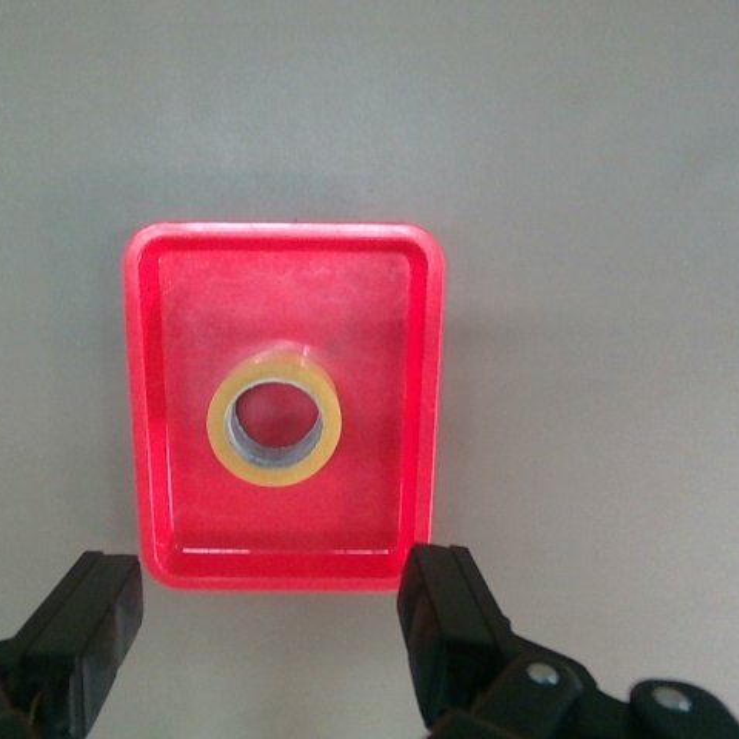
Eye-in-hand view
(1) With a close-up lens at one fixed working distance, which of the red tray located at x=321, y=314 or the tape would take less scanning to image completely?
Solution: The tape
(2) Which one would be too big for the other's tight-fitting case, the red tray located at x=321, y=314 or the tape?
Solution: The red tray
